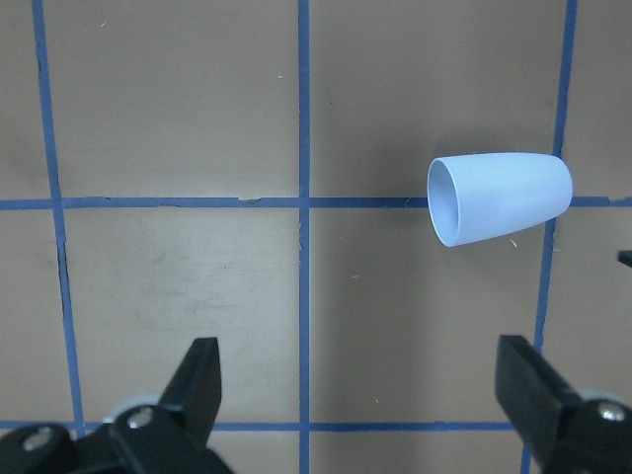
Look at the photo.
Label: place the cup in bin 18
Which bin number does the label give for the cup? Bin 18
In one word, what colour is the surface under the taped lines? Grey
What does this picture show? A light blue cup lies on its side on a grey surface marked with a grid of blue lines, with two black gripper fingers at the bottom of the view.
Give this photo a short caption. Light blue cup lying on its side
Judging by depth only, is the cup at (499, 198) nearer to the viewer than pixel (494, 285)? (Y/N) Y
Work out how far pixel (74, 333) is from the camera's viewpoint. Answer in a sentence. Pixel (74, 333) is at a depth of 0.475 m.
